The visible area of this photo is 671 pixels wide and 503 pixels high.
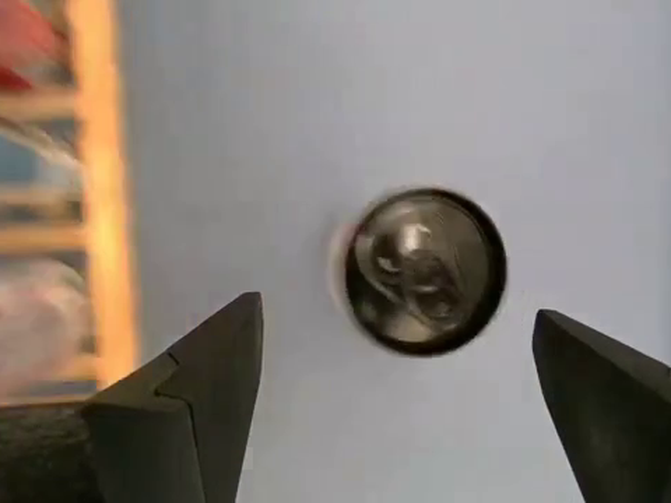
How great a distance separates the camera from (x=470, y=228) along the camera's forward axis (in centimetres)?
30.2

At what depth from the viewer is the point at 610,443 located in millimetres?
74

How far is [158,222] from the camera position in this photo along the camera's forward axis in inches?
11.79

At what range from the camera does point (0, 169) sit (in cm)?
27.7

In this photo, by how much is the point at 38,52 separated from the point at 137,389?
267mm

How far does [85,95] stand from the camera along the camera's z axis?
26.7cm

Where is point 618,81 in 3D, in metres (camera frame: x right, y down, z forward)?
(0.197, -0.119, 0.299)

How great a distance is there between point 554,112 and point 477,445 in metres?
0.241

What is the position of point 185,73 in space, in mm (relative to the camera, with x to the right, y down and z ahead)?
(-94, -112, 293)

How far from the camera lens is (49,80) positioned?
273 millimetres

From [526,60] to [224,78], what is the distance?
7.90 inches

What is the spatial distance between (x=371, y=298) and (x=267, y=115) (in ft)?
0.450

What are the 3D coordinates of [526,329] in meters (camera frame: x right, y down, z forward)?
(0.136, 0.055, 0.311)

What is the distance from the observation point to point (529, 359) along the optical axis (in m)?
0.313

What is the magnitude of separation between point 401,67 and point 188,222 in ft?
0.565

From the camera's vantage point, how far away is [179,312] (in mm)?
304

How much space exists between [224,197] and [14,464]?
0.880 feet

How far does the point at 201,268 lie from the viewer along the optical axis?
30.2 centimetres
